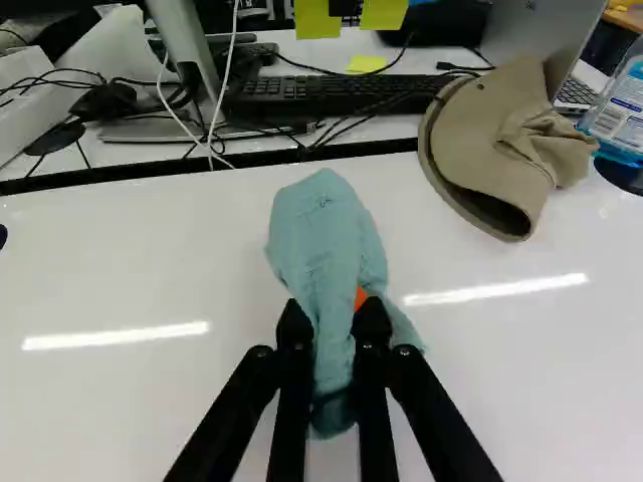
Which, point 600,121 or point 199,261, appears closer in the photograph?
point 199,261

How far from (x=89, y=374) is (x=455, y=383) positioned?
271 millimetres

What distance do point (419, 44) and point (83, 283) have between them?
2.609ft

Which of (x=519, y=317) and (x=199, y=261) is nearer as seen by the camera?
(x=519, y=317)

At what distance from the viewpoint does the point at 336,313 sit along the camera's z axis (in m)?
0.117

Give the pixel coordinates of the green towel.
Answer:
(324, 236)

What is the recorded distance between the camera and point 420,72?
0.490 metres

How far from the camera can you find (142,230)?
0.835ft

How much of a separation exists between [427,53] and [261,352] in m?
0.723

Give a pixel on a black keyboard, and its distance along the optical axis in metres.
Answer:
(332,95), 0.360 metres

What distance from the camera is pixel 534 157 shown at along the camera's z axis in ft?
0.899

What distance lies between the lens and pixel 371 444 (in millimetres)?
84

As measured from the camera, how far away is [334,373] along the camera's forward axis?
0.108 metres

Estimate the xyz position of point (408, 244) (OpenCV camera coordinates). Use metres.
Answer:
(0.080, -0.005, 0.248)

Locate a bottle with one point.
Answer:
(623,119)

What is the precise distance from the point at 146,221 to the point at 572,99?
0.662 metres

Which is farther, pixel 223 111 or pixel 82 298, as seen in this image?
pixel 223 111

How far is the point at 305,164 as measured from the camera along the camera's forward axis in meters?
0.325

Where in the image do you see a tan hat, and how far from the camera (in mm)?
(497,136), 315 mm

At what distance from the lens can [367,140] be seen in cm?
35.2

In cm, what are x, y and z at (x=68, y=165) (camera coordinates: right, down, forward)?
(-35.5, -11.4, 31.4)
